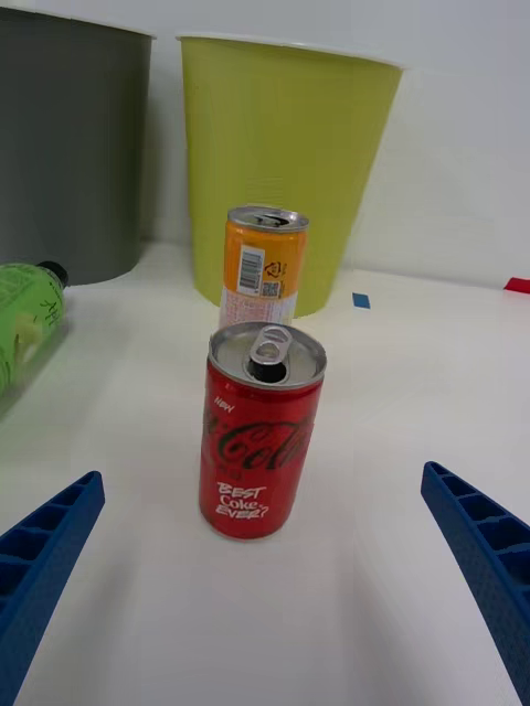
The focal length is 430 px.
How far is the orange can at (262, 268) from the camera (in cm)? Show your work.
Physical size ≈ 4.8 cm
Edge pixels: (224, 265), (300, 271)
Size in the image = sqrt((300 - 224)^2 + (271 - 265)^2) = 76 px
Distance = focal length * physical size / size in the image = 430 * 4.8 / 76 = 27.2 cm
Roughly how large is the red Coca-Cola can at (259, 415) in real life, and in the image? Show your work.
Physical size ≈ 11.2 cm
Edge pixels: (243, 539), (271, 324)
Size in the image = sqrt((271 - 243)^2 + (539 - 324)^2) = 217 px
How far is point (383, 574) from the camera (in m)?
0.222
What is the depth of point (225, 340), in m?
0.197
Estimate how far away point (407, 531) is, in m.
0.246
